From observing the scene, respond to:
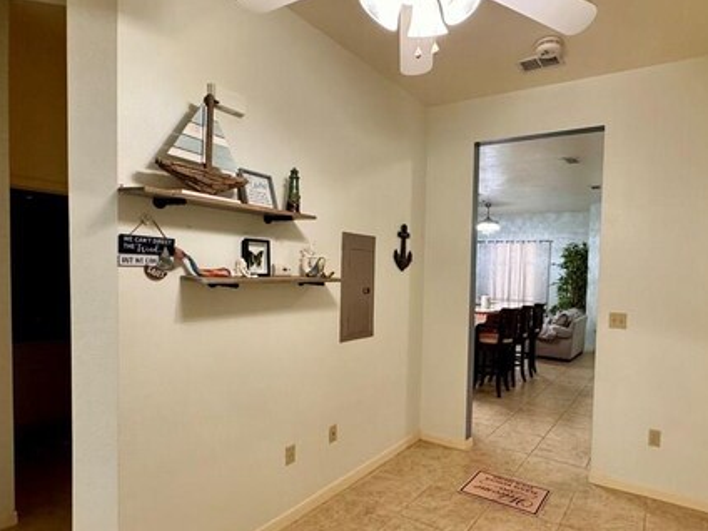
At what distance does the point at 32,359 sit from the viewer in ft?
12.2

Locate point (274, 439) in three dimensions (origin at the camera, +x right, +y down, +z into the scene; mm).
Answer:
(-388, 912, 2262)

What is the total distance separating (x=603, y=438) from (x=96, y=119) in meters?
3.11

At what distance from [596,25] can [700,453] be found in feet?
8.15

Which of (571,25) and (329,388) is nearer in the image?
(571,25)

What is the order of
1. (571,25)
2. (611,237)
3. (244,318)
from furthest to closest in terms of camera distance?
(611,237) > (244,318) > (571,25)

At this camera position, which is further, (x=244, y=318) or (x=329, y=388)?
(x=329, y=388)

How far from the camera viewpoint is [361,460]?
9.17 ft

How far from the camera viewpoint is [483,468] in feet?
9.27

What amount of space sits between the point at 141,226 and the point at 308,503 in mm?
1714

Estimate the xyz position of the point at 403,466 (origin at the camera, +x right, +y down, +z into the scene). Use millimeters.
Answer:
(365, 1425, 2911)

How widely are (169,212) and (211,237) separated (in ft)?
0.65

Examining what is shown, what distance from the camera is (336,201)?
2.63 m

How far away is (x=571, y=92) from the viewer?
107 inches

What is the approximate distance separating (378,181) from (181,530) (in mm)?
2181

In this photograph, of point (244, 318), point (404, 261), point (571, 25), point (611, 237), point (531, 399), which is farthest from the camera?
point (531, 399)

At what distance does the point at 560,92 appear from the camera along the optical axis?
109 inches

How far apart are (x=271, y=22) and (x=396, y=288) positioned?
174cm

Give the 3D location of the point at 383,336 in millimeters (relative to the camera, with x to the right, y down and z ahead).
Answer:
(229, 504, 2970)

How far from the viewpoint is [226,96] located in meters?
2.05

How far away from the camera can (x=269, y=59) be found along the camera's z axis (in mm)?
2251

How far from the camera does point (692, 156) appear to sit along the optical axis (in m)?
2.26
